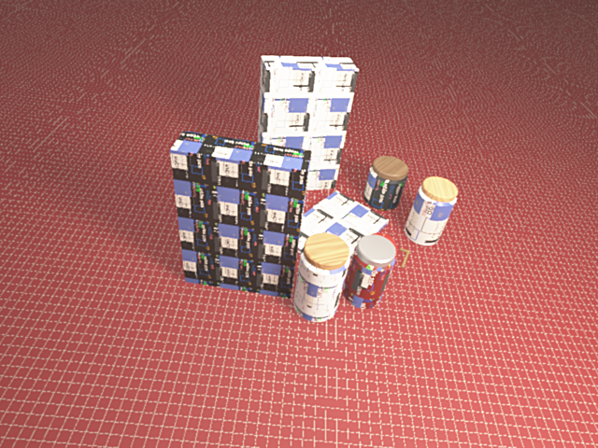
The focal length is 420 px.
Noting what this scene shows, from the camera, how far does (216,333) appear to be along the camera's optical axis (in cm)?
70.1

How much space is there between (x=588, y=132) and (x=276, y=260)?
1312 mm

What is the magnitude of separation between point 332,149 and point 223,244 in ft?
1.256

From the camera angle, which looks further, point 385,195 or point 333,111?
point 385,195

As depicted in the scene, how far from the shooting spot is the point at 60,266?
2.534 feet

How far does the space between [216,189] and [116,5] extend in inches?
67.28

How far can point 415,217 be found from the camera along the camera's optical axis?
2.894ft

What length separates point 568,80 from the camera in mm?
1789

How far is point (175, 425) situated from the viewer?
0.587 meters

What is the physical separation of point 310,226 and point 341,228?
6.7 centimetres

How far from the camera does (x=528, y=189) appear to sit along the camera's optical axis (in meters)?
1.125

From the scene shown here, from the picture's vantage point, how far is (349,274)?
29.19 inches

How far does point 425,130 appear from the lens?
1.314 metres

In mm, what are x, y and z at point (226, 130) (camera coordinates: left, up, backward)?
(203, 263, -1188)

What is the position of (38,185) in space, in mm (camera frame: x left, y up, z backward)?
(568, 84, -932)

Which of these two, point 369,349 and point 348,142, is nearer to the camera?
point 369,349
